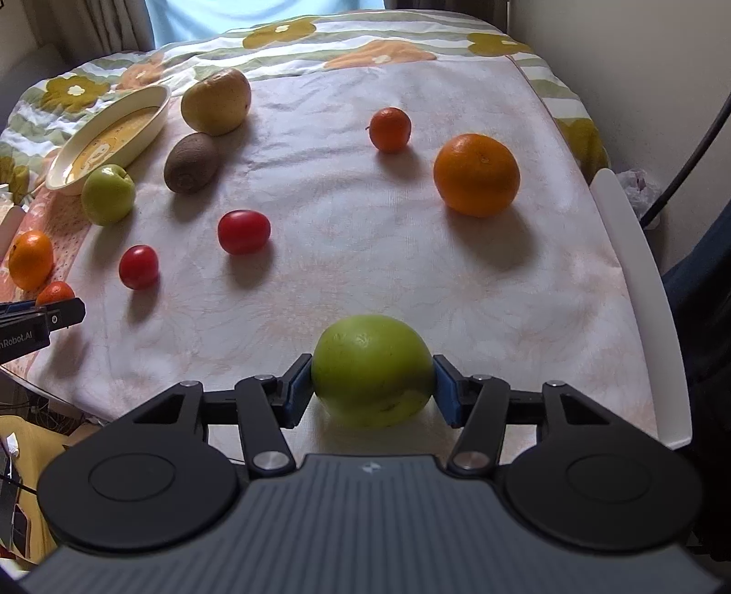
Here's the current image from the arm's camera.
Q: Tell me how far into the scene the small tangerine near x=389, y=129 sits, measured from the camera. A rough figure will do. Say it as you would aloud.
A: Twenty-five centimetres
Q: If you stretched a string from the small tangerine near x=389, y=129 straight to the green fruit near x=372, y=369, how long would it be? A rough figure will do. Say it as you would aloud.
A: Twenty centimetres
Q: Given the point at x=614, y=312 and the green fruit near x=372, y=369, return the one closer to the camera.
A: The green fruit near x=372, y=369
